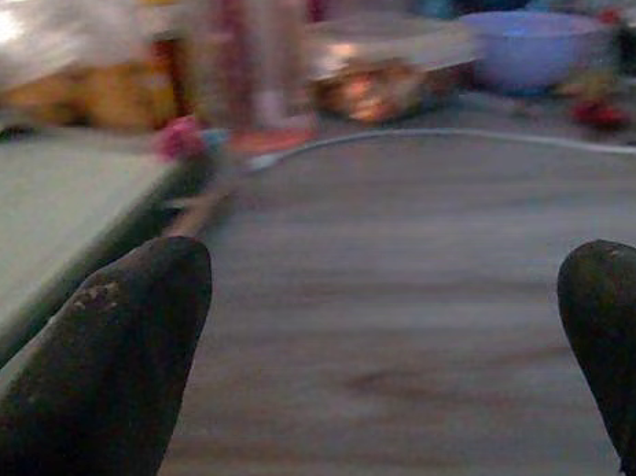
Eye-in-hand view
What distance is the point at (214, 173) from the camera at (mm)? 387 millimetres
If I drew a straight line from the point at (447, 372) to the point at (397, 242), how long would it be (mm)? 101 millimetres
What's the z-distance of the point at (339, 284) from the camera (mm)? 274 millimetres
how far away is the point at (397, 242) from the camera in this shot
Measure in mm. 305 millimetres
